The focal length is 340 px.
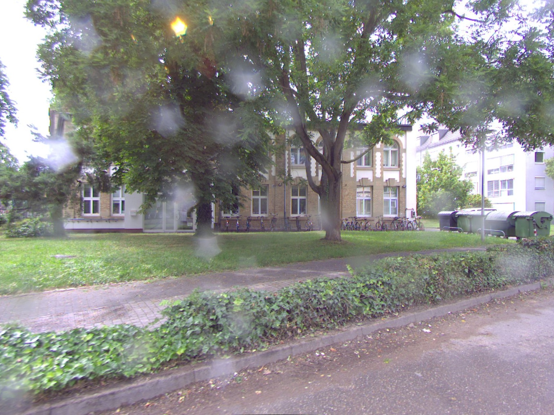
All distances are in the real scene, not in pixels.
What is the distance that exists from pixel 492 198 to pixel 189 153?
160ft

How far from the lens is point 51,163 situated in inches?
667

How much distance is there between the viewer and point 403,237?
569 inches

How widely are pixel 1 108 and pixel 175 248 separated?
1108 inches

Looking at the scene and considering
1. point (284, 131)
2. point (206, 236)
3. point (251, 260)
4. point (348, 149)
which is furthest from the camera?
point (348, 149)

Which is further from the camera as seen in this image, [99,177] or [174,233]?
[99,177]

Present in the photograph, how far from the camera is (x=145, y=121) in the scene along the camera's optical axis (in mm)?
8378

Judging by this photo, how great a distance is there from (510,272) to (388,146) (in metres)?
21.2

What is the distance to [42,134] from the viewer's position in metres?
18.0

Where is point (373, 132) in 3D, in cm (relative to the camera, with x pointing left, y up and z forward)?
(-260, 194, 923)

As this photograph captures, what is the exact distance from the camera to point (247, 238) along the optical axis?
1332cm

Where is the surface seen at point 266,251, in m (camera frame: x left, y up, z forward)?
(0.29, -1.22, 9.73)

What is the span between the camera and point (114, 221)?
72.2ft

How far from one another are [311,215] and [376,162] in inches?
251

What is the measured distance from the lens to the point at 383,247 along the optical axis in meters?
10.8

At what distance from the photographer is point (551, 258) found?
7351 millimetres

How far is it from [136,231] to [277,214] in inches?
391

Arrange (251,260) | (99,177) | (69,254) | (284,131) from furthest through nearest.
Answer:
(99,177)
(284,131)
(69,254)
(251,260)

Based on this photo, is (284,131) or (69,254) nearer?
(69,254)

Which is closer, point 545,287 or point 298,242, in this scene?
point 545,287

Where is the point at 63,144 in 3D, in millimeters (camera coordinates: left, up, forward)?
(10033, 2854, 16039)

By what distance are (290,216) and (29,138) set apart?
1618cm

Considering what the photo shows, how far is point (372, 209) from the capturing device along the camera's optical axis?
25787mm
